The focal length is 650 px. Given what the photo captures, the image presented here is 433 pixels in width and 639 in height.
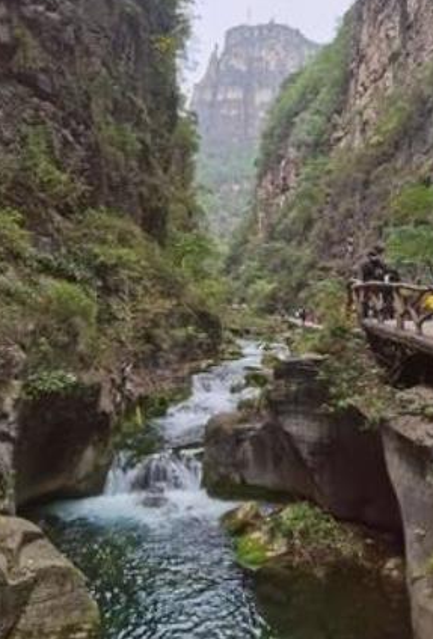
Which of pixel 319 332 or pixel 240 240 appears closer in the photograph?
pixel 319 332

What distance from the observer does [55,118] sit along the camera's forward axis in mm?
19018

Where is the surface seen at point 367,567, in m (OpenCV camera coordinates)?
(2.36, 3.86, 10.29)

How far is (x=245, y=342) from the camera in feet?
105

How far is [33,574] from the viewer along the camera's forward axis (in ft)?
24.3

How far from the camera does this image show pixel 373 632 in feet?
28.4

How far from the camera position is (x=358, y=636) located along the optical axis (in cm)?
860

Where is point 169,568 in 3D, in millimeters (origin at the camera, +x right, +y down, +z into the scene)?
(-745, 3968, 10538)

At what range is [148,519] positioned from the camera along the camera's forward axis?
1253 centimetres

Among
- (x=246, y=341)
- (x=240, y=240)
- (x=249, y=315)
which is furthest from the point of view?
(x=240, y=240)

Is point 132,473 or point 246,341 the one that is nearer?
point 132,473

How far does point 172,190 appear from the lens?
30.2 m

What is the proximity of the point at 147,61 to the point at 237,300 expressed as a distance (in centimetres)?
2700

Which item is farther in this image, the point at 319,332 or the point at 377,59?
the point at 377,59

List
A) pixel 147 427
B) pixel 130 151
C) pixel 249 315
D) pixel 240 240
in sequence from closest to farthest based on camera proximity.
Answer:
pixel 147 427 < pixel 130 151 < pixel 249 315 < pixel 240 240

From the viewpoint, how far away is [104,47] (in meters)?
23.5

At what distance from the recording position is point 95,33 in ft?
75.3

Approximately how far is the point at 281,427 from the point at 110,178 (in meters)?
12.0

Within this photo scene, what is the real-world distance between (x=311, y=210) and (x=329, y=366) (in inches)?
1434

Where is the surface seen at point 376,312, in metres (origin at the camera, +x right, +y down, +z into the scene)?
(3.57, -0.16, 14.47)

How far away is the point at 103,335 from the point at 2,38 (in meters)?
8.85

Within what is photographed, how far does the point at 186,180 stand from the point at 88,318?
21.2m

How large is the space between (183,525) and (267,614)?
11.1ft
